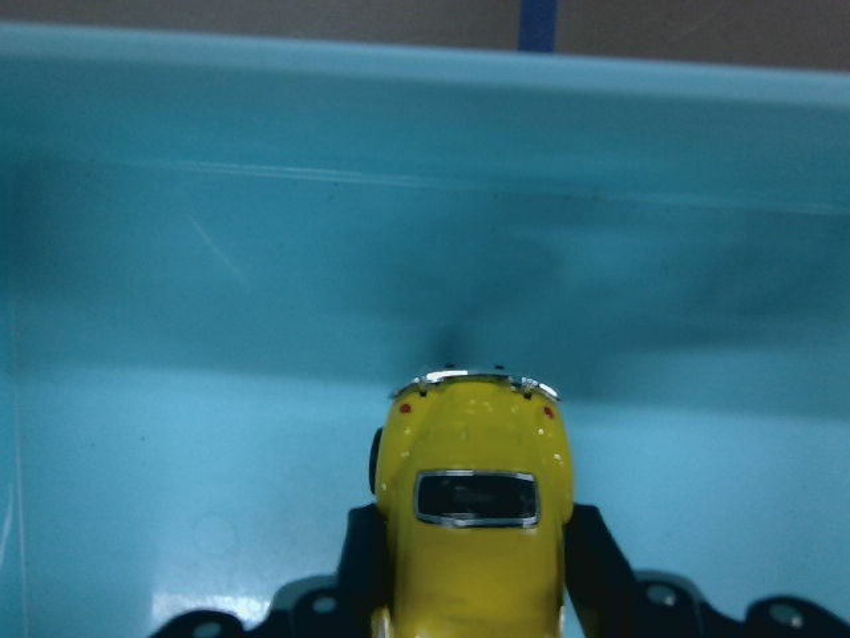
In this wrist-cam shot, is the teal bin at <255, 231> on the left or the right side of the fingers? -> left
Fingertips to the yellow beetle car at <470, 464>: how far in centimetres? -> 3.6 cm
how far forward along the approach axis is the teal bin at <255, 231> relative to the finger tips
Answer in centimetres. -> 3.0 cm
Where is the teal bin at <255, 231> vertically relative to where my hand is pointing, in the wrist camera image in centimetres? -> up 8.2 cm
